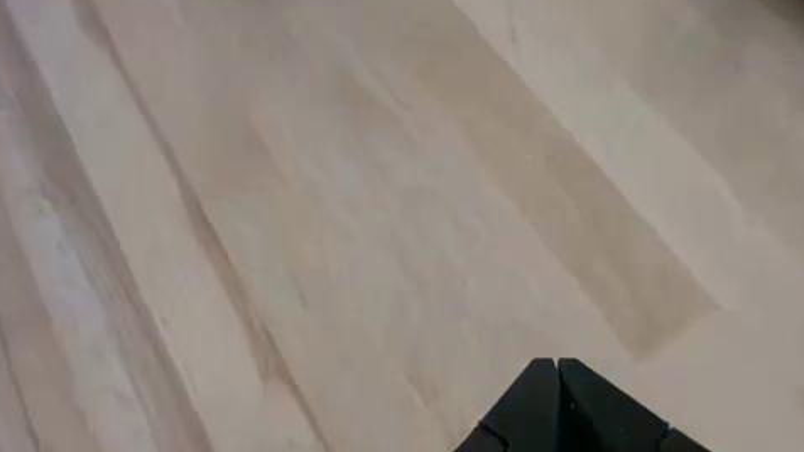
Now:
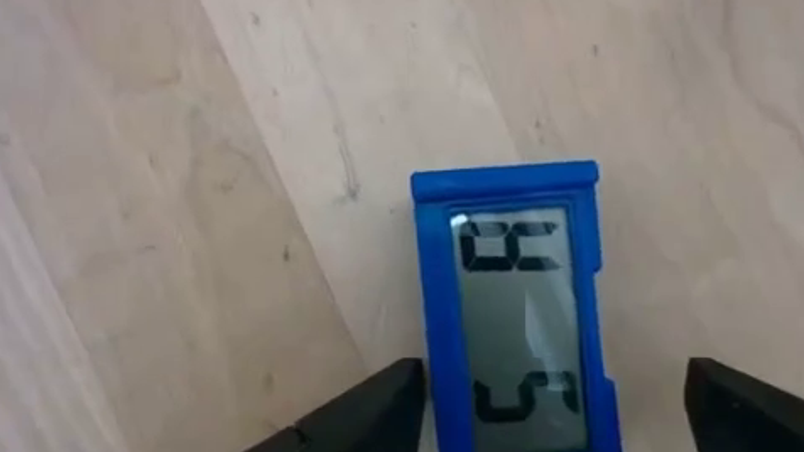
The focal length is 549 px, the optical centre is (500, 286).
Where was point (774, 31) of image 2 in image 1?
[766, 57]
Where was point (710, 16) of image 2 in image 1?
[738, 58]
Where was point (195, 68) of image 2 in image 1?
[553, 116]
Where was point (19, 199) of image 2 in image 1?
[504, 168]
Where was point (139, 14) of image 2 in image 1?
[530, 104]
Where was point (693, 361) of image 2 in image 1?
on the gripper
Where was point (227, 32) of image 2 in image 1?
[561, 103]
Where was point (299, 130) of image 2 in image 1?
[594, 128]
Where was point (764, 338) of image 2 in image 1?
[801, 164]
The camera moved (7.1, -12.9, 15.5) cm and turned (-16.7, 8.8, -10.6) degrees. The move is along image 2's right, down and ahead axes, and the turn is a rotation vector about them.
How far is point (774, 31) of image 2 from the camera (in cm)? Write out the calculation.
In image 1: (766, 57)
Lens distortion: small
Corrected for the turn = (766, 57) rotated by (16.7, -8.8, 10.6) degrees = (758, -81)
Parallax in y = -81 − 31 = -112 px
Pixels from centre = -81 − 286 = -367 px
Depth = (focal length × move down − pixels from centre × move ahead) / parallax = (549 × (-12.9) − (-367) × 15.5) / (-112) = (-7082.1 − (-5688.5)) / (-112) = -1393.6 / (-112) = 12.4 cm
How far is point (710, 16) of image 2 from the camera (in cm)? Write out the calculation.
In image 1: (738, 58)
Lens distortion: small
Corrected for the turn = (738, 58) rotated by (16.7, -8.8, 10.6) degrees = (730, -88)
Parallax in y = -88 − 16 = -104 px
Pixels from centre = -88 − 286 = -374 px
Depth = (focal length × move down − pixels from centre × move ahead) / parallax = (549 × (-12.9) − (-374) × 15.5) / (-104) = (-7082.1 − (-5797)) / (-104) = -1285.1 / (-104) = 12.4 cm
